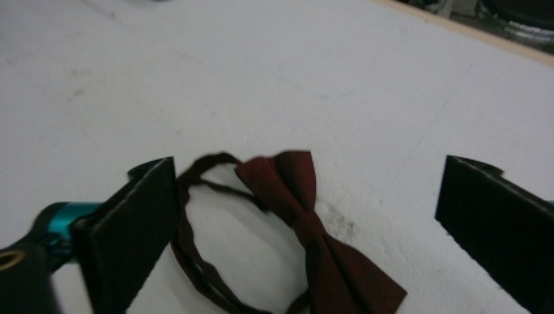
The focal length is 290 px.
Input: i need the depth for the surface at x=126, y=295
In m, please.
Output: The camera sees the surface at x=126, y=295 at a depth of 0.064 m.
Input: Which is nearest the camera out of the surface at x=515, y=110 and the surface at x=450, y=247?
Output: Checking the surface at x=515, y=110 against the surface at x=450, y=247, the one with less depth is the surface at x=450, y=247.
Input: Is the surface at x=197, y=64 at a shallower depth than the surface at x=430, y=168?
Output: no
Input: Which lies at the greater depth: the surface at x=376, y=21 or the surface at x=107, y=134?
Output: Checking the surface at x=376, y=21 against the surface at x=107, y=134, the farther from the camera turns out to be the surface at x=376, y=21.
